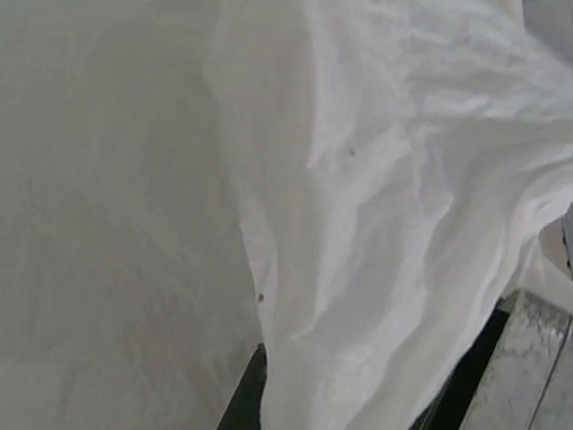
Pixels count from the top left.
From where the picture was taken, point x=13, y=160 is about 275 mm away.
The range from the camera to point x=101, y=113 is 280 mm.
The camera's distance to point x=22, y=250 comes out to 278 mm.
The distance between the lens and point x=13, y=145 is 275 mm.
The distance of point x=3, y=72 from point x=91, y=181 is about 63 mm.
The range from the camera to point x=19, y=19 is 274 mm.
The camera is separated from point x=3, y=72 by 273 mm.
